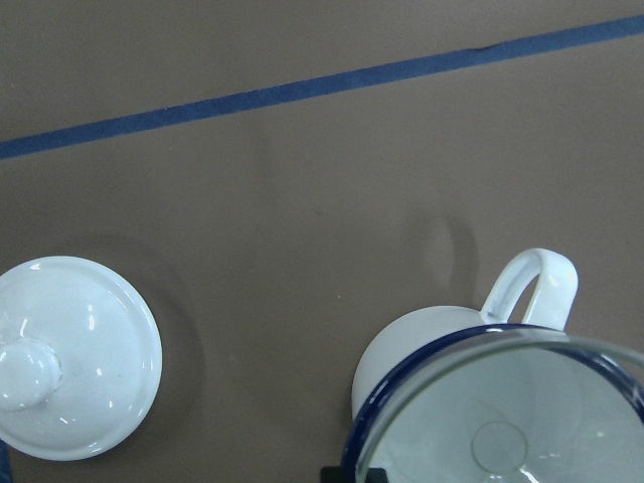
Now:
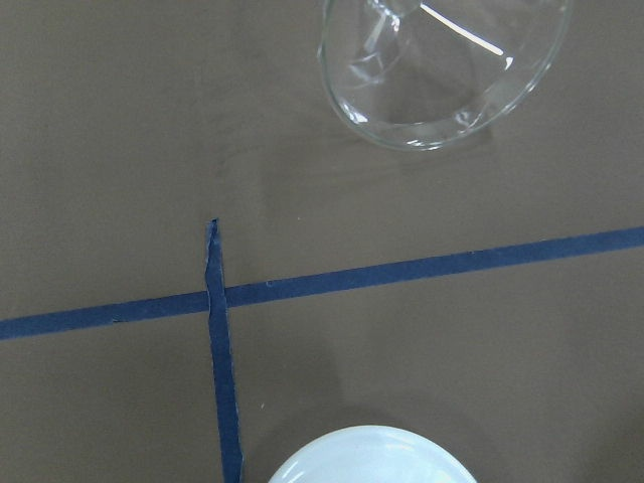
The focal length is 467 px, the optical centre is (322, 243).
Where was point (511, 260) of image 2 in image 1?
[200, 114]
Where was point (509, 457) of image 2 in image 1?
[190, 282]
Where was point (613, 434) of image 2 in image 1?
[279, 262]
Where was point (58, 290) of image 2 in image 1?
out of view
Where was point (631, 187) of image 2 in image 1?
[317, 38]
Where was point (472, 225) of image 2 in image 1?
[166, 84]
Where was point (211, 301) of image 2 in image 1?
out of view
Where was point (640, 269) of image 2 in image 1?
[317, 117]
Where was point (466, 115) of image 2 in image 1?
out of view
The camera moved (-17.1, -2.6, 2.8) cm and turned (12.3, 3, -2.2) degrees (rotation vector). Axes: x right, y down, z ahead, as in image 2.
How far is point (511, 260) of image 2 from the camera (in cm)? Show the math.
In image 1: (200, 114)
Lens distortion: small
With the camera's turn undone = (200, 114) rotated by (-12.3, -3, 2.2) degrees = (181, 211)
Parallax in x = 181 - 511 = -330 px
Pixels from centre = 181 - 322 = -141 px
Depth = (focal length · move right - pixels from centre · move ahead) / parallax = (467 · (-17.1) - (-141) · 2.8) / (-330) = (-7985.7 - (-394.8)) / (-330) = -7590.9 / (-330) = 23.0 cm
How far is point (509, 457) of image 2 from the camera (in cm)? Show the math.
In image 1: (190, 282)
Lens distortion: small
With the camera's turn undone = (190, 282) rotated by (-12.3, -3, 2.2) degrees = (153, 382)
Parallax in x = 153 - 509 = -356 px
Pixels from centre = 153 - 322 = -169 px
Depth = (focal length · move right - pixels from centre · move ahead) / parallax = (467 · (-17.1) - (-169) · 2.8) / (-356) = (-7985.7 - (-473.2)) / (-356) = -7512.5 / (-356) = 21.1 cm
